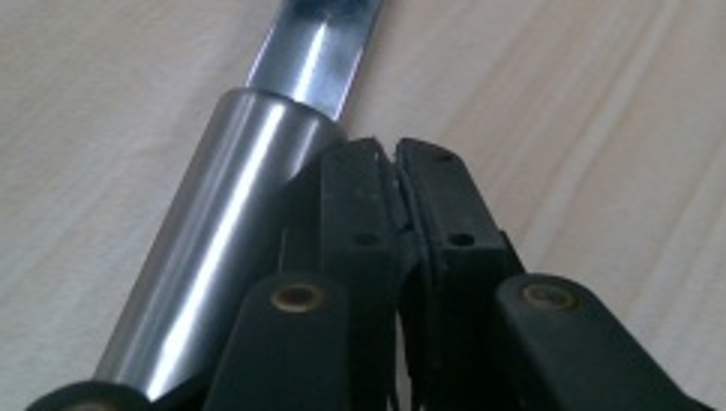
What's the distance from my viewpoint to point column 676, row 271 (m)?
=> 0.124 m
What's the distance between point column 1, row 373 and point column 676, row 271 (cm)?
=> 11.6 cm
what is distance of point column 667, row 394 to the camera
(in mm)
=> 60 mm
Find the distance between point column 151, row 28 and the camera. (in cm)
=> 11.7 cm
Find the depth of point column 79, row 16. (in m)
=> 0.115 m
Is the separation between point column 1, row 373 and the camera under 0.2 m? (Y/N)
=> Y
